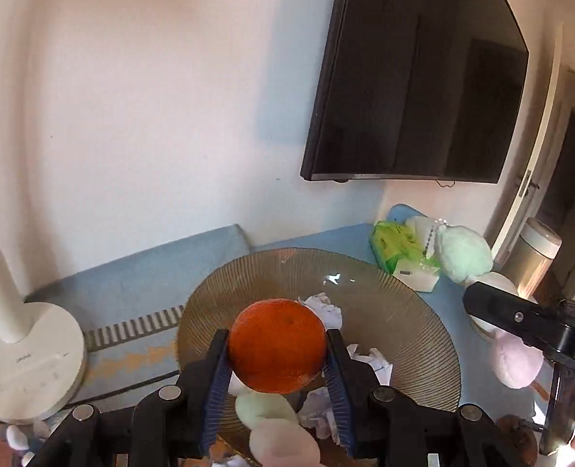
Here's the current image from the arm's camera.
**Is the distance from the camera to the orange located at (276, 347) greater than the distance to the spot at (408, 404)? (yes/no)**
yes

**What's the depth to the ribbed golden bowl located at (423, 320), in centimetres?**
The ribbed golden bowl located at (423, 320) sits about 29.6cm away.

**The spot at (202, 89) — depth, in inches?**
It's roughly 11.9in from the lens.

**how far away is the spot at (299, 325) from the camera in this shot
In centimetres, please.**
That's 10.4cm.

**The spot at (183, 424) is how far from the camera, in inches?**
Roughly 2.5in.

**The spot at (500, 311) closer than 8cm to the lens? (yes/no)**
no

